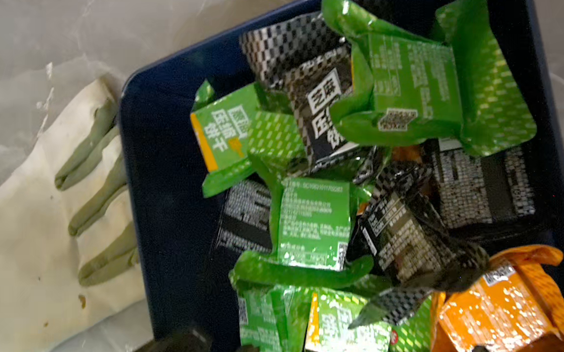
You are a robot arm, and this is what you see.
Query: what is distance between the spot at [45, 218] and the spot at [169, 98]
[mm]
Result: 172 millimeters
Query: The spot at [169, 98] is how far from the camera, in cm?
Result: 19.9 centimeters
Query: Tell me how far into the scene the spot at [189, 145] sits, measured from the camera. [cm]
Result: 20.9 centimeters
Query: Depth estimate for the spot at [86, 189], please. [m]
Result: 0.276 meters
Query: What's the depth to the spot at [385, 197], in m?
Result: 0.145 meters
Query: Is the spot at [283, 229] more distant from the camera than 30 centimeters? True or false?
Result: false
